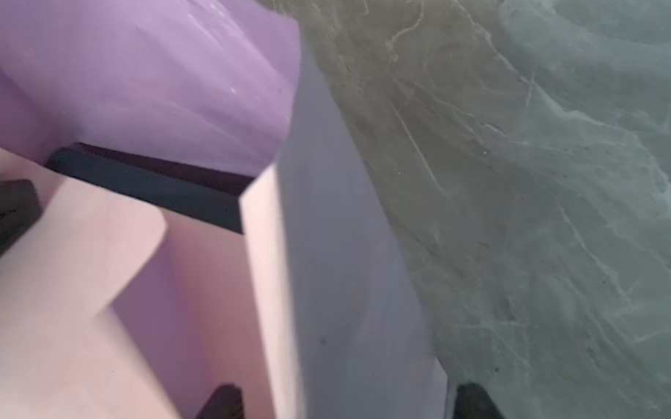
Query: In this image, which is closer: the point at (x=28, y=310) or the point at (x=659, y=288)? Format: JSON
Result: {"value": "point at (x=28, y=310)"}
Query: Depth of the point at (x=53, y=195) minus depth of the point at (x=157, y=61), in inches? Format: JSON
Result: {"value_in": 1.2}
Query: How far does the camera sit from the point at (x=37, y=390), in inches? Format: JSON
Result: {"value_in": 5.3}
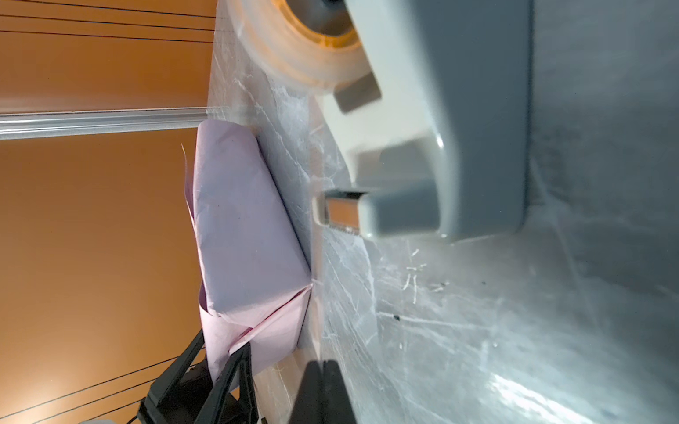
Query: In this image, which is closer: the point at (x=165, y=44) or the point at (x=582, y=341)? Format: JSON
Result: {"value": "point at (x=582, y=341)"}
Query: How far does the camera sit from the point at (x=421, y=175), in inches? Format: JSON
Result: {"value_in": 3.1}
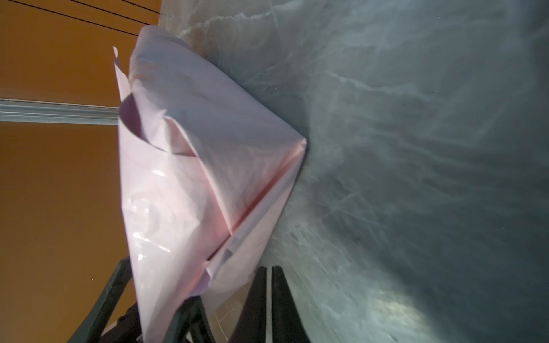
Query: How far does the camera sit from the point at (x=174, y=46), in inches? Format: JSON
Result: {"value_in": 6.7}
